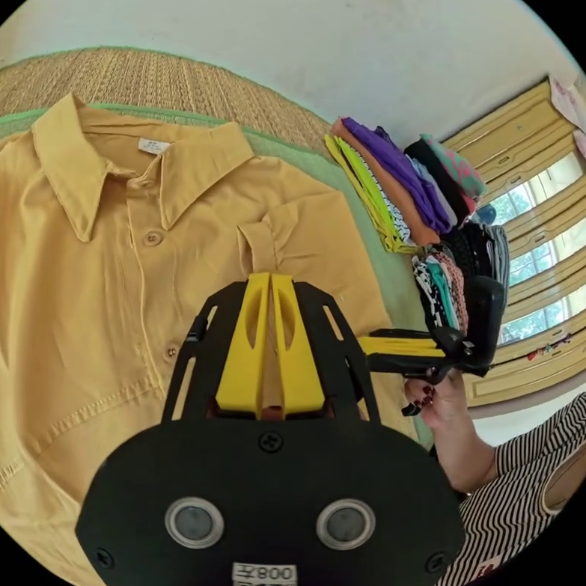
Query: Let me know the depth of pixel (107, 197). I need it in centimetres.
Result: 12.7
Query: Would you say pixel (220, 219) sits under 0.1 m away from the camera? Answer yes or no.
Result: no
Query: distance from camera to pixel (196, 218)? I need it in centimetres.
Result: 18.5
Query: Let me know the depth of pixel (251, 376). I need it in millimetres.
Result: 70
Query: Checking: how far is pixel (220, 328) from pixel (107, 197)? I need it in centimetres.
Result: 17.0
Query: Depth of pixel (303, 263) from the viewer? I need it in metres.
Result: 0.265
